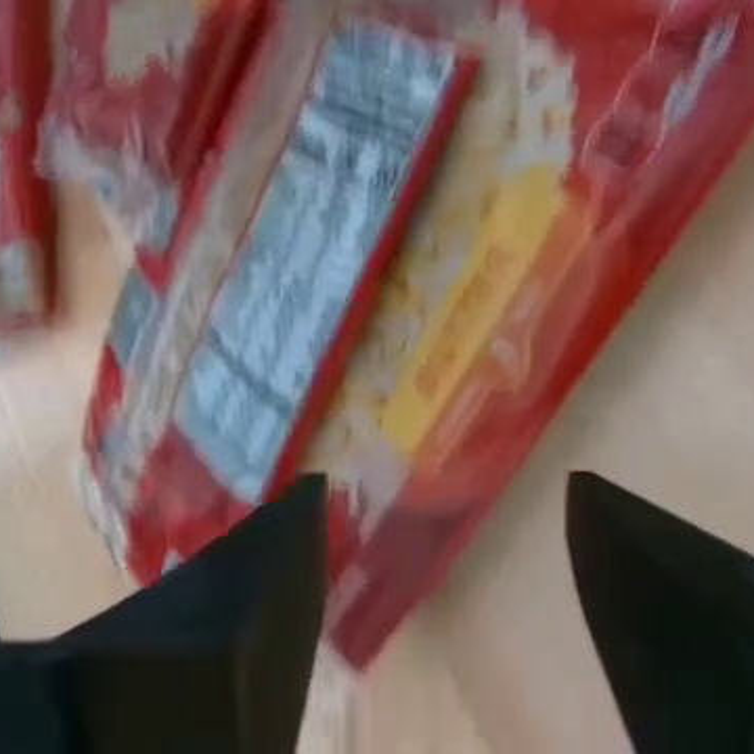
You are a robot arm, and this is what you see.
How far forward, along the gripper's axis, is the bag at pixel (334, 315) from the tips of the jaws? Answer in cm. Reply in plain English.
Moving straight along its axis, the tool tip reaches the level of the bag at pixel (334, 315) after 5.0 centimetres.
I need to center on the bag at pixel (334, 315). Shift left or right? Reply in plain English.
To line up with the bag at pixel (334, 315), the gripper must shift left.
